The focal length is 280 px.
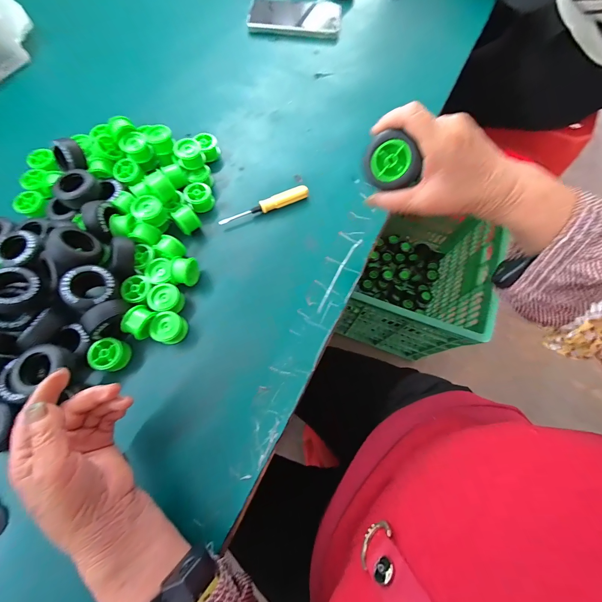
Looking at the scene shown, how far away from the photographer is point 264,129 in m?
0.43

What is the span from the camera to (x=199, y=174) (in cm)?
38.4

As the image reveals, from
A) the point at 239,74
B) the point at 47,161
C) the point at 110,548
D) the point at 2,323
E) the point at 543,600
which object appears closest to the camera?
the point at 543,600

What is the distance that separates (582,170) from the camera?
1.26m

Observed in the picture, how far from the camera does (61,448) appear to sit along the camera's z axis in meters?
0.20

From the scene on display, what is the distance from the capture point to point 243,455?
286mm

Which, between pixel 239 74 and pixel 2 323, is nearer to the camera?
pixel 2 323

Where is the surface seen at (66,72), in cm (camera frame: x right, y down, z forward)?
(-44.6, -43.4, 53.4)

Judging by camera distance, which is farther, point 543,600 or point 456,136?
point 456,136

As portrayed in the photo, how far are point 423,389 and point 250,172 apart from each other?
395 mm

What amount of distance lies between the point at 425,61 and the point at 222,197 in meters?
0.42

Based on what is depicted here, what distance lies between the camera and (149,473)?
0.29 metres

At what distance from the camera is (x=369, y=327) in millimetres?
881

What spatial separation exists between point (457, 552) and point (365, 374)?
13.16 inches

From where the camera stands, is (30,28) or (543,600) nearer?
(543,600)

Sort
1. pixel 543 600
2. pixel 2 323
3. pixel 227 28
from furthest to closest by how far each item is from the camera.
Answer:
pixel 227 28 → pixel 2 323 → pixel 543 600

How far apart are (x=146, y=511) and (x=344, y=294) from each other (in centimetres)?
28.0

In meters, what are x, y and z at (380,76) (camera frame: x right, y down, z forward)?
(0.133, -0.372, 0.466)

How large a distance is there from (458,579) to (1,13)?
891mm

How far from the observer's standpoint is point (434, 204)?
24.7cm

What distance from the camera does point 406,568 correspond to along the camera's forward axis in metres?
0.17

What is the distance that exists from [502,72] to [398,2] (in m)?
0.32

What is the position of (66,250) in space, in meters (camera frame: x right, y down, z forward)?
(-0.247, -0.053, 0.296)
